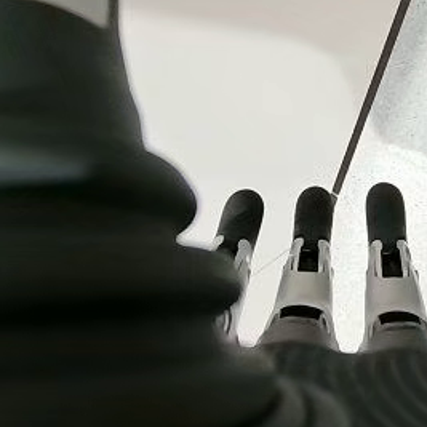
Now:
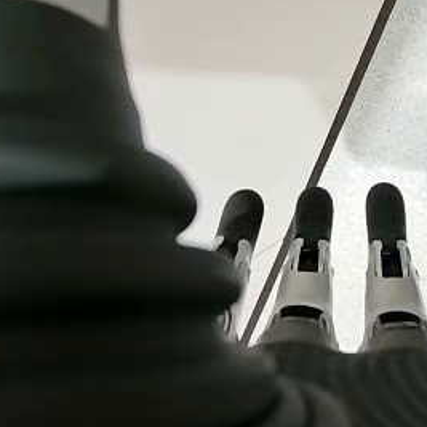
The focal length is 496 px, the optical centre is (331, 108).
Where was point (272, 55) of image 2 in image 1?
[301, 45]
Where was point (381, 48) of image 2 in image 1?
[403, 35]
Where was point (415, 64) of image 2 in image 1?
out of view
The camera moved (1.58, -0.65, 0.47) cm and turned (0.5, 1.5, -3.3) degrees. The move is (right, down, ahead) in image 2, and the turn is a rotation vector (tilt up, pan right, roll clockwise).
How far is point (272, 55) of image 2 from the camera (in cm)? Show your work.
In image 1: (301, 45)
Lens distortion: small
With the camera's turn undone = (301, 45) rotated by (-0.5, -1.5, 3.3) degrees = (292, 47)
Parallax in x = 292 − 272 = 20 px
Pixels from centre = 292 − 331 = -39 px
Depth = (focal length × move right − pixels from centre × move ahead) / parallax = (496 × 1.58 − (-39) × 0.47) / 20 = (783.68 − (-18.33)) / 20 = 802.01 / 20 = 40.1 cm
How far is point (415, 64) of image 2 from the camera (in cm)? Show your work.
In image 1: out of view, so can't triangulate
Depth by eye ≈ 59.4 cm
